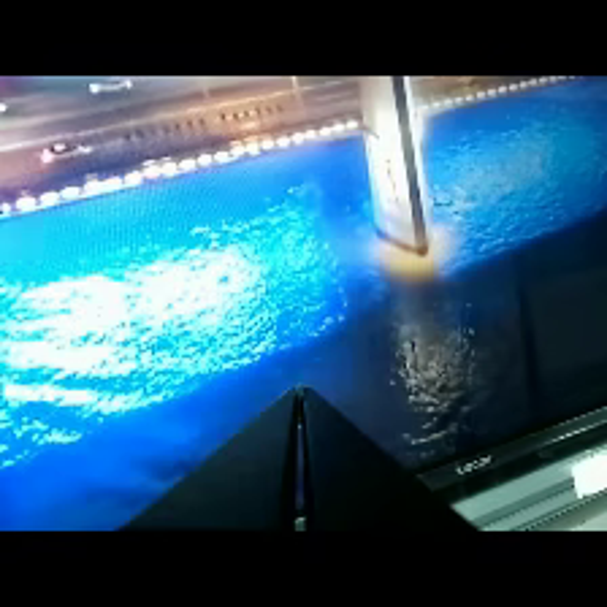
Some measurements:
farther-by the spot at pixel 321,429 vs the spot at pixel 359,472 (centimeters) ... 2.0
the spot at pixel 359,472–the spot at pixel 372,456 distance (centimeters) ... 0.7
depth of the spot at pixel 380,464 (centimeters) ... 13.2
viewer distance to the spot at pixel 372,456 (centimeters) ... 13.5
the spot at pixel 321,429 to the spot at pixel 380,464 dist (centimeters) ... 2.1
